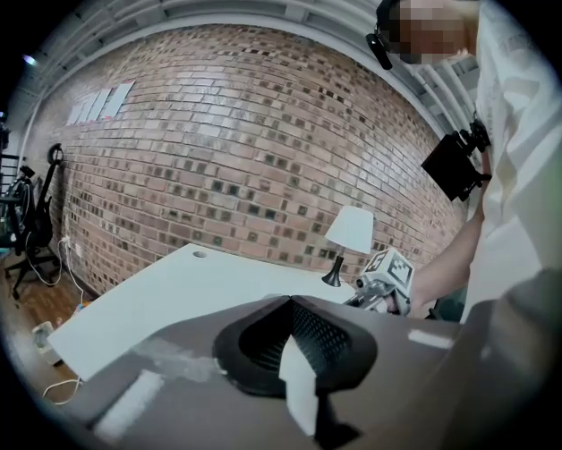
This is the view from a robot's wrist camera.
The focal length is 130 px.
Input: Figure out whether pixel (317, 250) or pixel (252, 172) is nearer the camera.
Output: Pixel (252, 172).
Input: Can you tell how far the brick wall at (229, 157) is from the camera (millimeters)?
Output: About 554 millimetres.
Input: In this image, is pixel (297, 182) over 1000 millimetres away from the camera? Yes or no?
Output: No.
Input: Let me know the depth of pixel (254, 208). [millimeters]
Output: About 601 millimetres.
